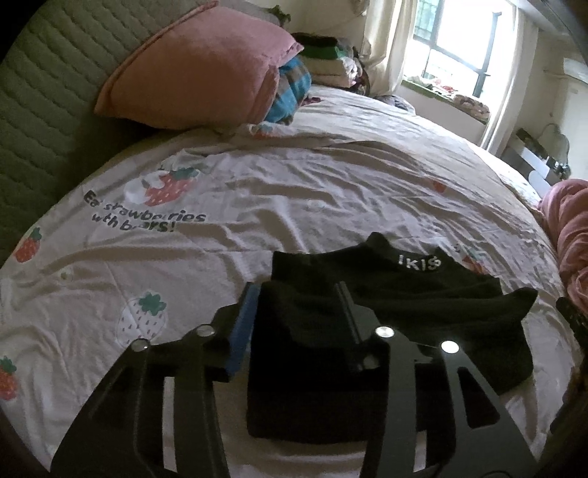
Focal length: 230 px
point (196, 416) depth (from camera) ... 1.5 inches
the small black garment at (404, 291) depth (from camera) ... 10.3 inches
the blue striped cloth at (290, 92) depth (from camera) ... 22.3 inches
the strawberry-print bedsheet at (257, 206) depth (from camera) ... 13.0 inches
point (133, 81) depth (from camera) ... 13.7 inches
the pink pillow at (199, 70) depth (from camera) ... 15.1 inches
